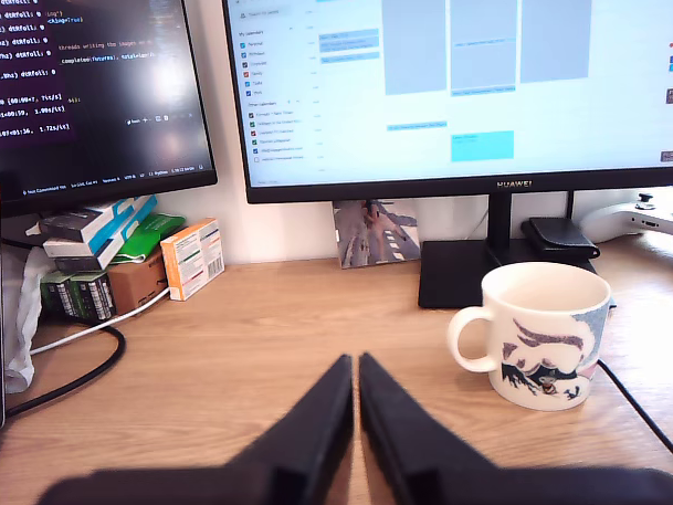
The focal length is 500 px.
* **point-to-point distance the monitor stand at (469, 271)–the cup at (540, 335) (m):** 0.231
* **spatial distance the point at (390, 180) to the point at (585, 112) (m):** 0.177
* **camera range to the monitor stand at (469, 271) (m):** 0.537
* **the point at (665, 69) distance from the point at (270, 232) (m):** 0.434
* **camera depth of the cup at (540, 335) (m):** 0.309
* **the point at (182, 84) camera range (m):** 0.533
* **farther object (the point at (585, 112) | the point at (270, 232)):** point at (270, 232)
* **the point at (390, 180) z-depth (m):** 0.488
